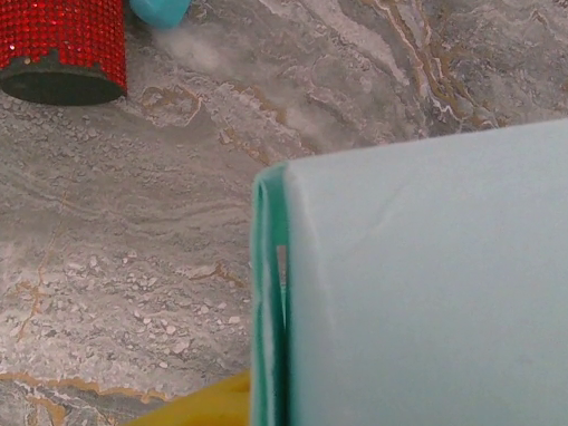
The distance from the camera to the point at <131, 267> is 164 millimetres.
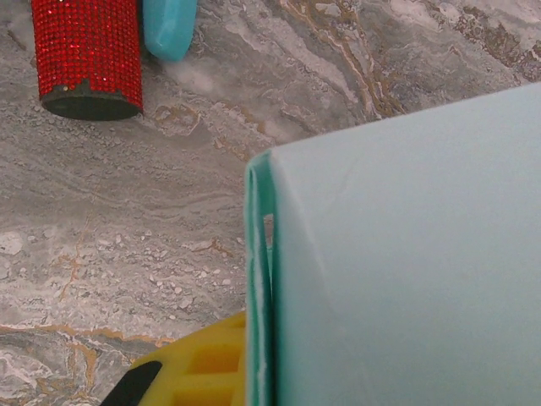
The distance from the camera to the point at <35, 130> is 151 millimetres.
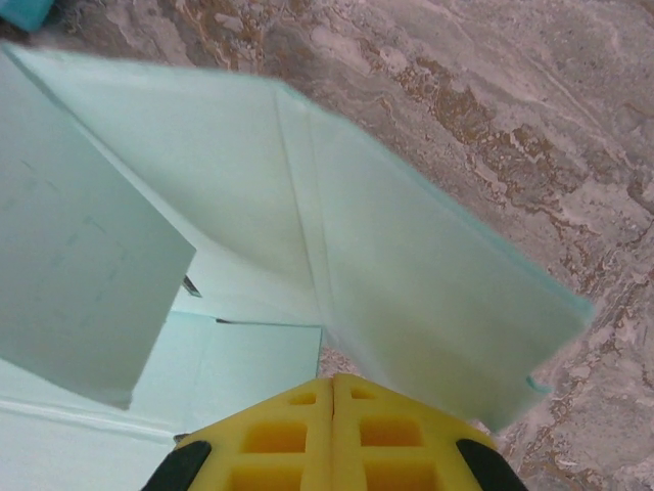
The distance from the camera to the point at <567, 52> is 233 millimetres.
